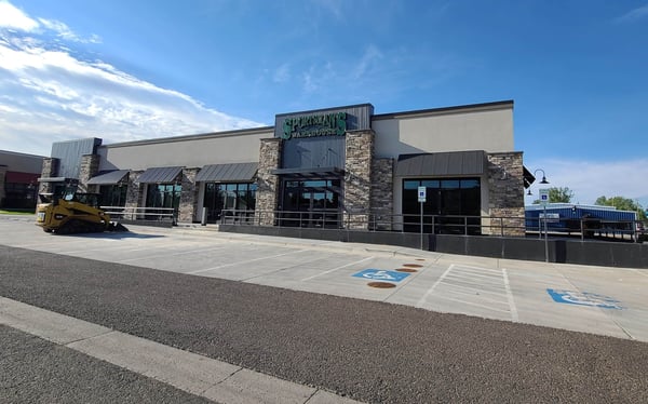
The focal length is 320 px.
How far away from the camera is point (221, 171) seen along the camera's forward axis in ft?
79.0

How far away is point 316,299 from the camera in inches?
245

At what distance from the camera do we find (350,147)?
64.4ft

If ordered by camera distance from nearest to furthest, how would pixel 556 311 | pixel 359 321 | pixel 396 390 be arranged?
pixel 396 390 < pixel 359 321 < pixel 556 311

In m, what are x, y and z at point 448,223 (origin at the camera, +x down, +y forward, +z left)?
(1.15, 17.70, -6.80)

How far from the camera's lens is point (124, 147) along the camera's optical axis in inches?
1196

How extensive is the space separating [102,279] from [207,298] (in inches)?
118

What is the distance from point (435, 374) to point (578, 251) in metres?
13.1

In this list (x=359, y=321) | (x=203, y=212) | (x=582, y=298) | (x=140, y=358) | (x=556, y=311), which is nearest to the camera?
(x=140, y=358)

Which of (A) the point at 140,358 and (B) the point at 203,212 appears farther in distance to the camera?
(B) the point at 203,212

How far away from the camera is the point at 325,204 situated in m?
20.4

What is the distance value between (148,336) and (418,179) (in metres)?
16.6

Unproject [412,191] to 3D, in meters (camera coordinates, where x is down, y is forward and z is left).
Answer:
(-0.59, 18.67, -5.06)

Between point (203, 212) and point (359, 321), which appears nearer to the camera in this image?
point (359, 321)

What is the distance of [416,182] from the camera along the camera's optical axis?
18.6 metres

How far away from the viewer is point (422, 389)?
3.01m

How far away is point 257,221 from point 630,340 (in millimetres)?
19540

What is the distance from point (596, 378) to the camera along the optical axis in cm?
333

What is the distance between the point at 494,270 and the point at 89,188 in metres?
34.8

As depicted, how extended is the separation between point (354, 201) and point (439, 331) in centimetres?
1468

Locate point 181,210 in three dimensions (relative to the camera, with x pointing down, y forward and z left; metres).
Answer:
(0.63, 25.36, 11.09)

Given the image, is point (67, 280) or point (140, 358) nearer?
point (140, 358)

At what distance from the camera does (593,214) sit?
3509 centimetres
